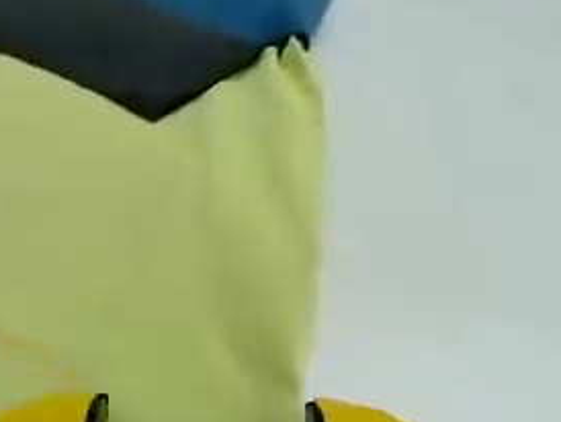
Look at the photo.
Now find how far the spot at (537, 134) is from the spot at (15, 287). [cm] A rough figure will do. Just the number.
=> 30
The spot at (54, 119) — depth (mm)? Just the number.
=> 197
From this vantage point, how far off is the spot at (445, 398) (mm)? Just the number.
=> 136
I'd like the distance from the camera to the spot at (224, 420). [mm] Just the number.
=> 123
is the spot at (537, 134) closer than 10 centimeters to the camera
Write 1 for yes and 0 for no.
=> 0
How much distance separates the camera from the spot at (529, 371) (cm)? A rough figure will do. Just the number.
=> 14
